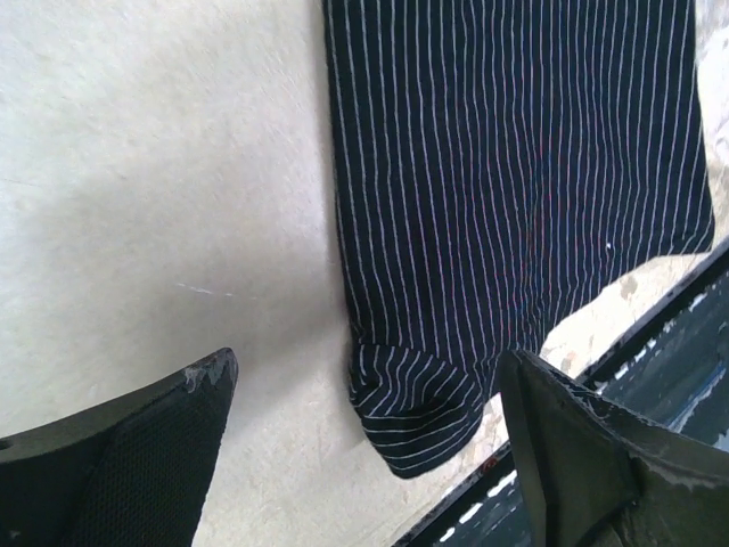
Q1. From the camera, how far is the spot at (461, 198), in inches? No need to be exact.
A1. 7

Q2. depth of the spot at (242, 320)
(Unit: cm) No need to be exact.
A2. 17

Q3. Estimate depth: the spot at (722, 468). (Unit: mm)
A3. 62

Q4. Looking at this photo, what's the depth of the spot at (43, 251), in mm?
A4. 140

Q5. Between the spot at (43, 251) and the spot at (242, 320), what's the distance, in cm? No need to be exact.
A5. 6

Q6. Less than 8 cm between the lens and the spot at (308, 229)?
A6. no

